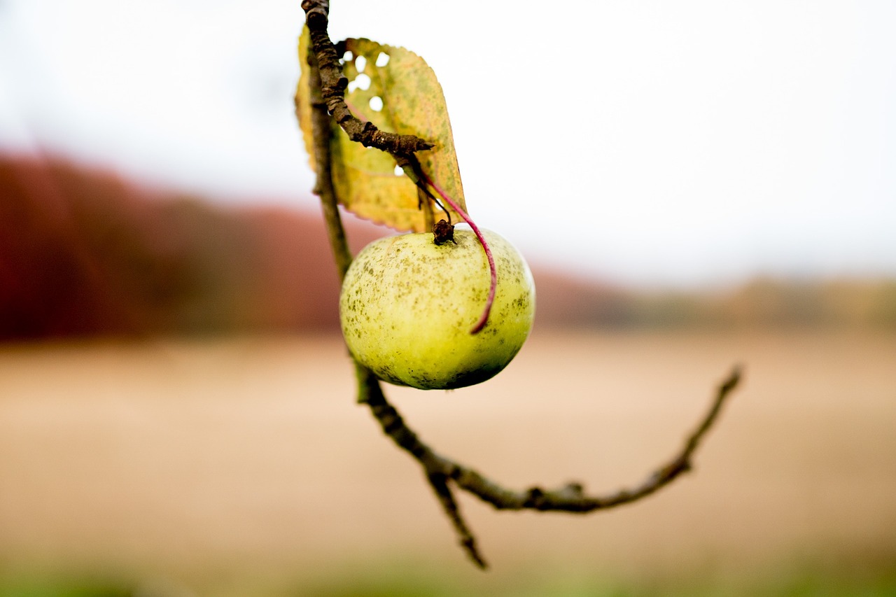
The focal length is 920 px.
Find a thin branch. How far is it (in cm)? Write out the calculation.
Position in the image: (537, 494)
Edges: (387, 434), (691, 465)
Size in the image = sqrt((691 - 387)**2 + (465 - 434)**2) = 306 px
True size ~ 7.6 cm
Distance from the camera = focal length * true size / size in the image = 920 * 7.6 / 306 = 22.8 cm
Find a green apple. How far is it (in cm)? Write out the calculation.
Position in the image: (435, 308)
Edges: (339, 313), (533, 303)
Size in the image = sqrt((533 - 339)**2 + (313 - 303)**2) = 194 px
True size ~ 4.2 cm
Distance from the camera = focal length * true size / size in the image = 920 * 4.2 / 194 = 19.9 cm
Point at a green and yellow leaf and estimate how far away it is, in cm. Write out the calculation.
Position in the image: (393, 111)
Edges: (367, 39), (408, 229)
Size in the image = sqrt((408 - 367)**2 + (229 - 39)**2) = 194 px
True size ~ 4.6 cm
Distance from the camera = focal length * true size / size in the image = 920 * 4.6 / 194 = 21.8 cm
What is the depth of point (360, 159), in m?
0.227
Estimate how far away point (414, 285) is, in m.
0.199
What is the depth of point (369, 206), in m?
0.230
